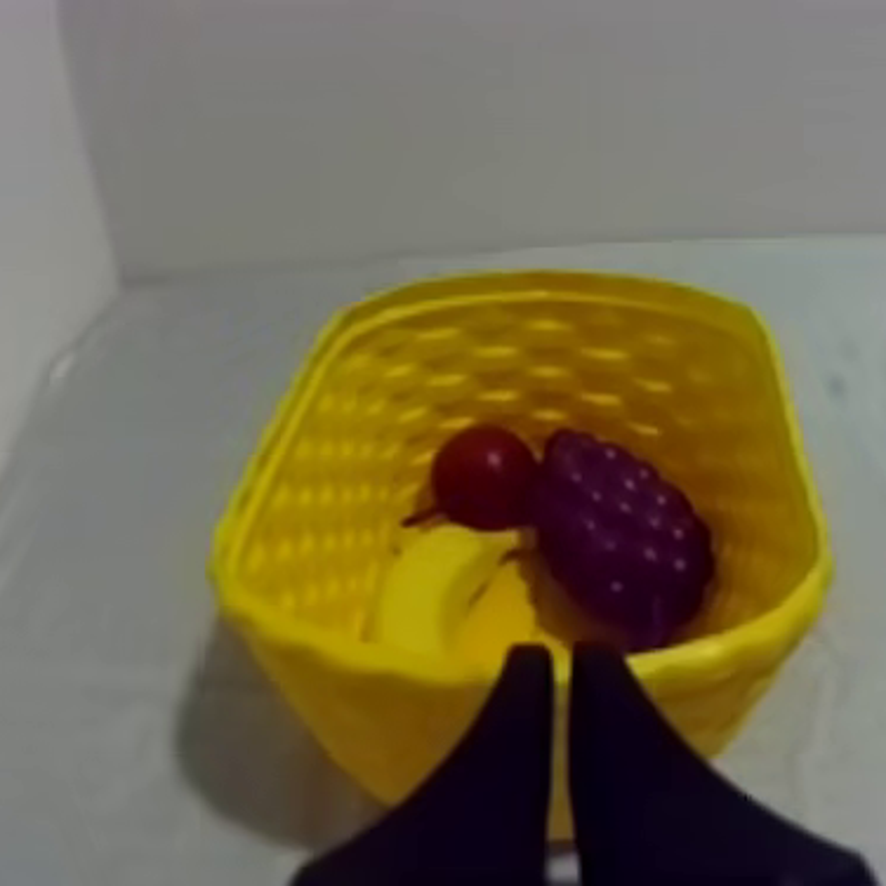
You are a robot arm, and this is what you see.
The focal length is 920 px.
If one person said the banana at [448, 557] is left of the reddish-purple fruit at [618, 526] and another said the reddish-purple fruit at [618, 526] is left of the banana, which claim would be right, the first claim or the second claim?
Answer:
The first claim
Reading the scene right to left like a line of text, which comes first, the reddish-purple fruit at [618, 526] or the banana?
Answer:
The reddish-purple fruit
